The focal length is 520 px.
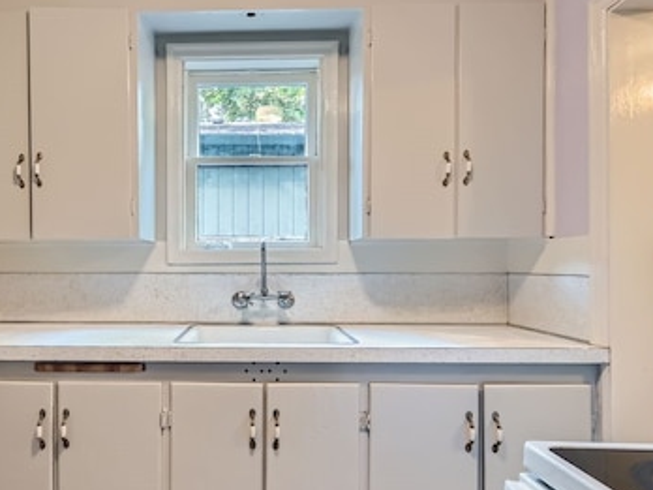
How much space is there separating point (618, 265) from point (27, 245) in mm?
2220

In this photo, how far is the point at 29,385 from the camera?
1522 millimetres

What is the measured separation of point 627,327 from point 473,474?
66 centimetres

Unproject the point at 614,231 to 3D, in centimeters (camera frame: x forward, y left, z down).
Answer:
(178, -87, -3)

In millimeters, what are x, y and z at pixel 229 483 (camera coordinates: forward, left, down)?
(1587, 311, 756)

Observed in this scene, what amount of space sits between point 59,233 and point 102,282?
38 cm

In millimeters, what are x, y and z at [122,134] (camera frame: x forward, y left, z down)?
(1869, 765, -411)

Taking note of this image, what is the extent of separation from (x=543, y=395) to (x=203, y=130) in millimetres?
1697

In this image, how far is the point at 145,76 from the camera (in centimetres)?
203

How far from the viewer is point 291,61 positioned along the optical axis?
2.34m

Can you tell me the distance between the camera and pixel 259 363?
5.34 feet

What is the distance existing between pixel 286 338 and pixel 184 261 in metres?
0.59

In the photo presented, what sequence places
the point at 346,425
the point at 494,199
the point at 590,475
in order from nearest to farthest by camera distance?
the point at 590,475 → the point at 346,425 → the point at 494,199

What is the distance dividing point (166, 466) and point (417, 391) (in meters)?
0.83

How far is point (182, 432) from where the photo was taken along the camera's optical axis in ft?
5.18

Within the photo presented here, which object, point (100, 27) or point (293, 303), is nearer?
point (100, 27)

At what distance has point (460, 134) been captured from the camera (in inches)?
80.2

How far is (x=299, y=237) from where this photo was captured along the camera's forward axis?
2360 millimetres

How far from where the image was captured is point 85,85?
1.86 metres

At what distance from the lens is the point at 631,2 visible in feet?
5.79

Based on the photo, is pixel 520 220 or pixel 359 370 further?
pixel 520 220

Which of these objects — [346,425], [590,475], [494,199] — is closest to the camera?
[590,475]

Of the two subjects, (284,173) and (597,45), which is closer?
(597,45)
